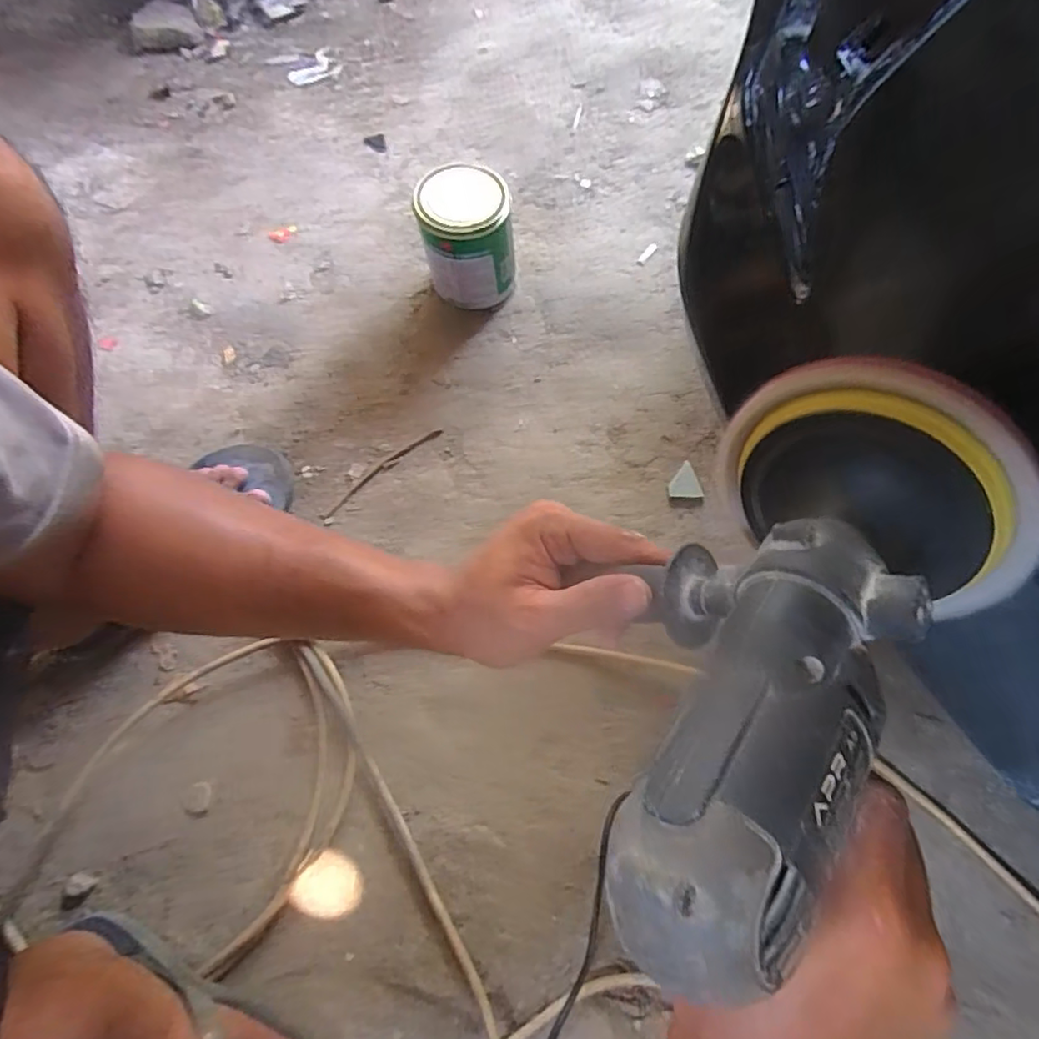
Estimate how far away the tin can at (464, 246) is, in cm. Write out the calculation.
Edges: (458, 163), (469, 310)
Physical size ≈ 18.0 cm
Apparent size = √((469 − 458)² + (310 − 163)²) = 147 px
Focal length ≈ 600 px
Depth = focal length × physical size / apparent size = 600 × 18.0 / 147 = 73.5 cm
